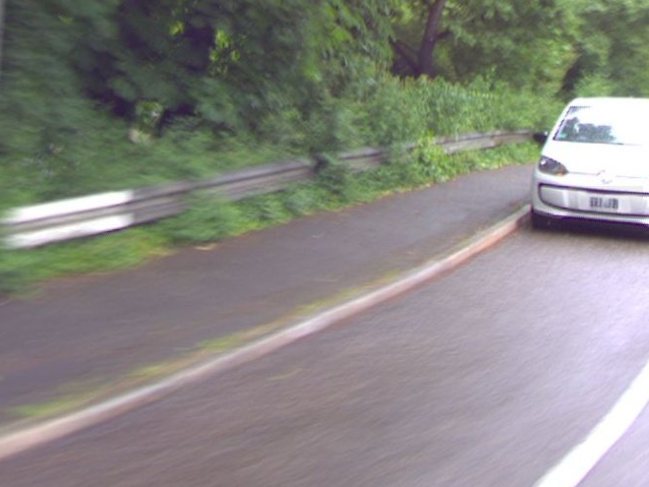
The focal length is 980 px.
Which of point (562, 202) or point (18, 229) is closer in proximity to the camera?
point (18, 229)

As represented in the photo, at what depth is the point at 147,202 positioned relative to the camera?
28.1 ft

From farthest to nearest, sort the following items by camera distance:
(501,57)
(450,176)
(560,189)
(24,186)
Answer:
(501,57) > (450,176) > (560,189) > (24,186)

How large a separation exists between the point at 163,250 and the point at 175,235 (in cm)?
48

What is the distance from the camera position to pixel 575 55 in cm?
2628

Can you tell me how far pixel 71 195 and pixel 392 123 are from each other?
626 cm

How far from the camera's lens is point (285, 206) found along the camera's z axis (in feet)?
34.4

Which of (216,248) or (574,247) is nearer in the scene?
(216,248)

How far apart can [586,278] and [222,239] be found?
10.1ft

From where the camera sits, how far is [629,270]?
9.59 m

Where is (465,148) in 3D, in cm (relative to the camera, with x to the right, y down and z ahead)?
(225, -154, 1686)

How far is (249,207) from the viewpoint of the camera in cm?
1003

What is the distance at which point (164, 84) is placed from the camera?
39.6 feet

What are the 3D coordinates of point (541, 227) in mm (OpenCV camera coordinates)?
(2373, -214, 11939)

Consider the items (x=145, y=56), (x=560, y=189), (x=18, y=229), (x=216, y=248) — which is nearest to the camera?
(x=18, y=229)

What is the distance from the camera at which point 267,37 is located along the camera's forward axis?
12.4m

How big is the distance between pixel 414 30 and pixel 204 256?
1745cm

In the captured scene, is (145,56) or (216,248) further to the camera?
(145,56)

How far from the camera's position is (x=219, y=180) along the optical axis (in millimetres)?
9387

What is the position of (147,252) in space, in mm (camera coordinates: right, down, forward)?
(-1479, 94, 8220)

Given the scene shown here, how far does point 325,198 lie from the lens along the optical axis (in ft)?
37.5

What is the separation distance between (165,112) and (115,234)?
5.27m

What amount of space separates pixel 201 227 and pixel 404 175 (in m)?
5.34
